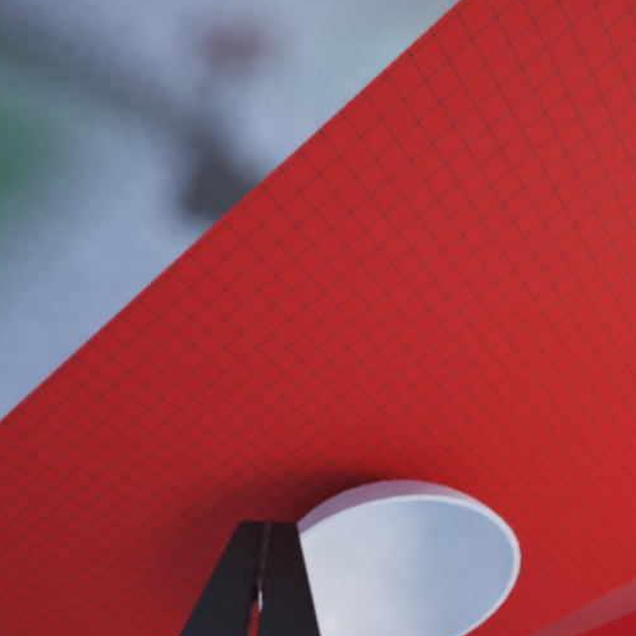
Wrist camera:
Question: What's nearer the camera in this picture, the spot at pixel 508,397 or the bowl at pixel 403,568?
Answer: Should be the spot at pixel 508,397.

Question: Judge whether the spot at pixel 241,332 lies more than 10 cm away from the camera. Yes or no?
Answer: yes

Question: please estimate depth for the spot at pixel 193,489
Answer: Depth: 24.4 cm.

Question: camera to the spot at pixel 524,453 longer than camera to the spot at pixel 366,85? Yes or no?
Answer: yes

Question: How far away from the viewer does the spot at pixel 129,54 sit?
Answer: Depth: 15.7 cm.

